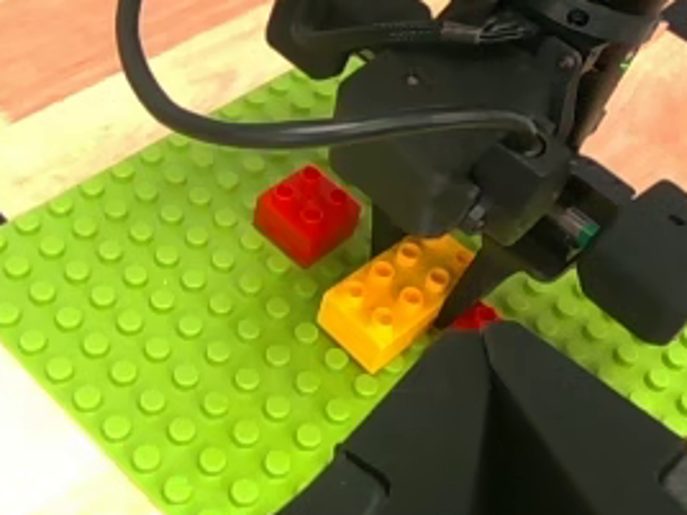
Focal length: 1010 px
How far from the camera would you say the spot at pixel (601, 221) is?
0.339 meters.

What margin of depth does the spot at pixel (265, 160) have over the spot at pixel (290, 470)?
0.098 meters.

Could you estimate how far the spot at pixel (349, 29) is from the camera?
0.352 meters.

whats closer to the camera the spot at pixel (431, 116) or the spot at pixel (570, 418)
The spot at pixel (570, 418).

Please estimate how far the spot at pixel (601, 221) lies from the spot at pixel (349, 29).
0.110 meters.

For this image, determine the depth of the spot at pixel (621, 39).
0.313 meters.

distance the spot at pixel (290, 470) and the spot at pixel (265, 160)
0.156 meters.

